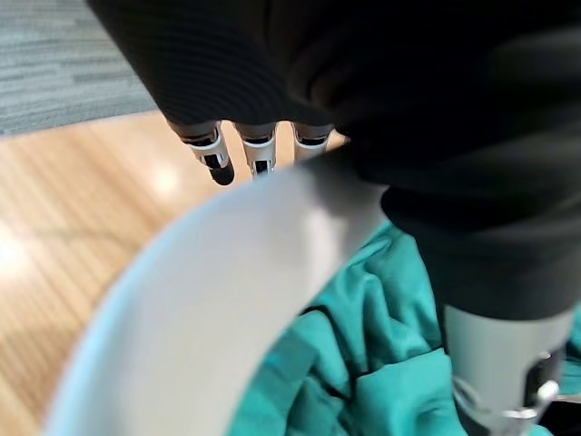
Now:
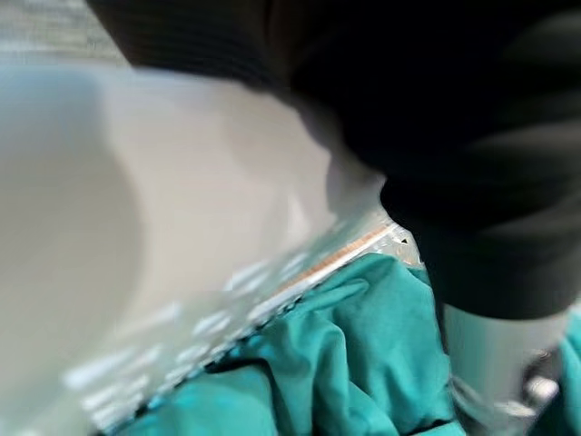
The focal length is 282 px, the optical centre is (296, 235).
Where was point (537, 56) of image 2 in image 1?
on the gripper
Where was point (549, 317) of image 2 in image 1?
on the gripper
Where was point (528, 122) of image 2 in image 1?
on the gripper
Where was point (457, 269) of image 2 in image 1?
on the gripper
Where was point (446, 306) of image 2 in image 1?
on the gripper
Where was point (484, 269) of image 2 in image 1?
on the gripper
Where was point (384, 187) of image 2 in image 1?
on the gripper
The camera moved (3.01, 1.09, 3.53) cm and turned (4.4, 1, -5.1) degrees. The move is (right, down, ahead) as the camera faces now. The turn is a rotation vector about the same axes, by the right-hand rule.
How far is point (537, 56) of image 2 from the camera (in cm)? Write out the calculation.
Same point in image 1: it moves with the camera, so can't triangulate
Estimated depth ~ 3.9 cm
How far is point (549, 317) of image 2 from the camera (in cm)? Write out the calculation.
Same point in image 1: it moves with the camera, so can't triangulate
Estimated depth ~ 6.2 cm
